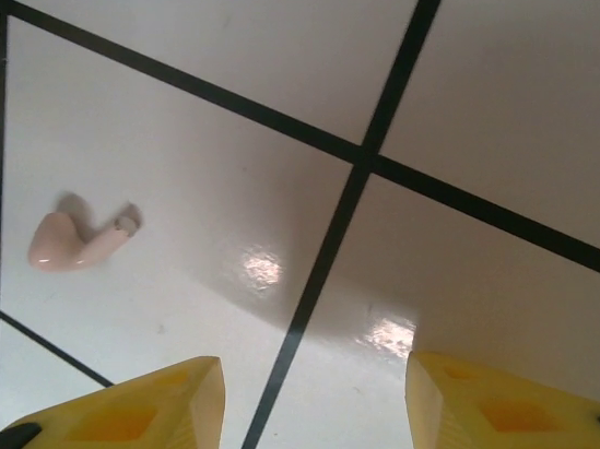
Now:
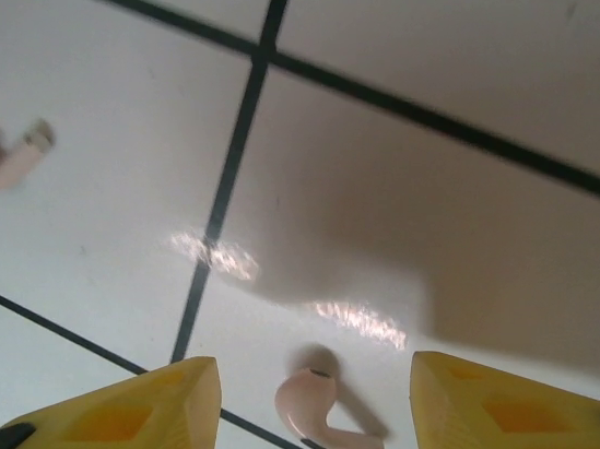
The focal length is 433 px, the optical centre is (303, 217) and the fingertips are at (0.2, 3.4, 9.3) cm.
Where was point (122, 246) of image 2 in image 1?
[202, 329]
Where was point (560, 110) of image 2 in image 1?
out of view
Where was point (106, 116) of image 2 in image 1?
[195, 206]
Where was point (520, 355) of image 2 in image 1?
out of view
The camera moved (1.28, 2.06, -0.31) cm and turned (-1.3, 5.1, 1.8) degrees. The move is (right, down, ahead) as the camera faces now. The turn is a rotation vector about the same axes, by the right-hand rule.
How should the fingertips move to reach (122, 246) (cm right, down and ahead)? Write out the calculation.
In image 1: (202, 329)
Lens distortion: small
With the camera's turn undone = (202, 329) rotated by (1.3, -5.1, -1.8) degrees = (165, 325)
Parallax in y = 325 - 246 = 79 px
Pixels from centre = 325 - 217 = 108 px
Depth = (focal length * move down - pixels from centre * move ahead) / parallax = (433 * 2.06 - 108 * (-0.31)) / 79 = (891.98 - (-33.48)) / 79 = 925.46 / 79 = 11.7 cm
Right of the camera = (x - centre x) * depth / focal length = (122 - 303) * 11.7 / 433 = -4.9 cm
Down from the camera = (y - centre y) * depth / focal length = (246 - 217) * 11.7 / 433 = 0.8 cm
From the fingertips = (right, down, depth) - fingertips = (-4.9, 0.8, 11.7) - (0.2, 3.4, 9.3) = (-5.1, -2.6, 2.4) cm
Would the fingertips close on that exact spot? no
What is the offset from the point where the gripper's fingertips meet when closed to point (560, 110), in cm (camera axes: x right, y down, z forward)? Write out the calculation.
In image 1: out of view, so can't triangulate
Depth by eye ~ 8.0 cm
Right of the camera = (x - centre x) * depth / focal length = (560 - 303) * 8.0 / 433 = 4.7 cm
Down from the camera = (y - centre y) * depth / focal length = (110 - 217) * 8.0 / 433 = -2.0 cm
From the fingertips = (right, down, depth) - fingertips = (4.7, -2.0, 8.0) - (0.2, 3.4, 9.3) = (4.5, -5.4, -1.3) cm
Would the fingertips close on that exact spot? no
